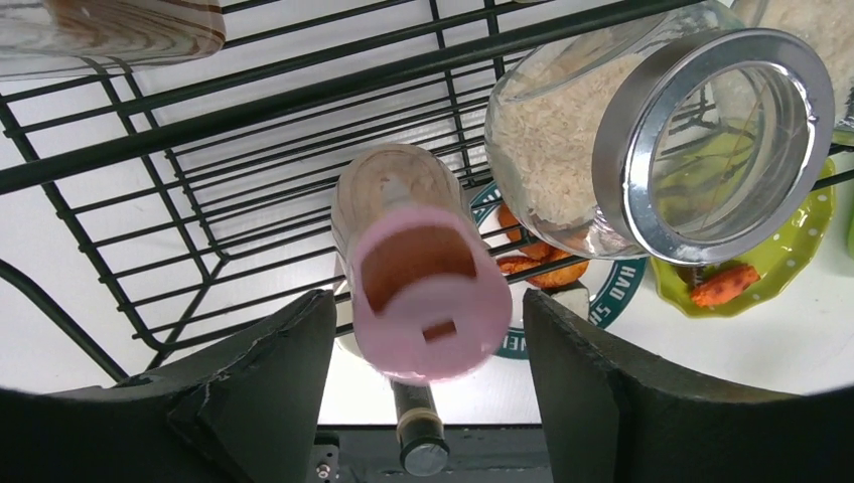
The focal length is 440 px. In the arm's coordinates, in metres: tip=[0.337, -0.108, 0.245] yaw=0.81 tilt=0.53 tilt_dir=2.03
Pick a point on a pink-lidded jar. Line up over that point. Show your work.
Pink-lidded jar: pixel (428, 284)
Spot straight below the gripper: (428, 299)
Error right in the image ≈ -0.005 m
Error up in the image ≈ 0.020 m
Image right, in the arm's axes = (cos(yaw), sin(yaw)) = (cos(0.81), sin(0.81)) = (0.689, 0.724)
Image up, in the arm's axes = (-sin(yaw), cos(yaw)) = (-0.724, 0.689)
Move = error right * image right + error up * image up = -0.005 * (0.689, 0.724) + 0.020 * (-0.724, 0.689) = (-0.018, 0.010) m
New position = tip + move = (0.337, -0.108) + (-0.018, 0.010) = (0.319, -0.098) m
Length of the move = sqrt((-0.018)^2 + 0.010^2) = 0.021 m
Already lined up (within 0.02 m)? 0.021 >= 0.02, so no
